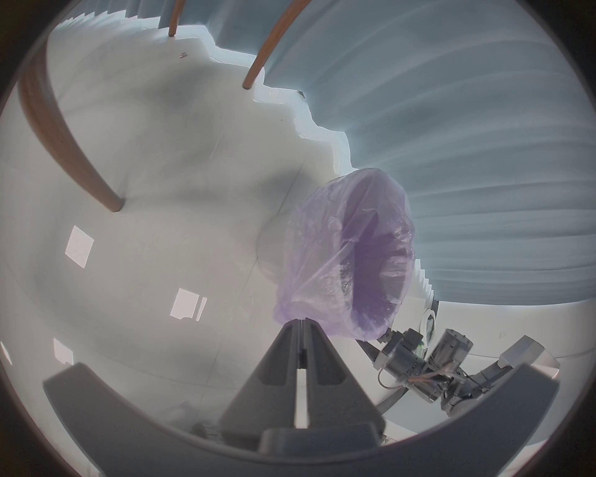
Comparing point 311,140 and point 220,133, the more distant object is point 311,140.
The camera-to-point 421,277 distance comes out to 111 cm.
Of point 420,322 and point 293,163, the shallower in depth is point 293,163.
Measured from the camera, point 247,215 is 34 cm away.
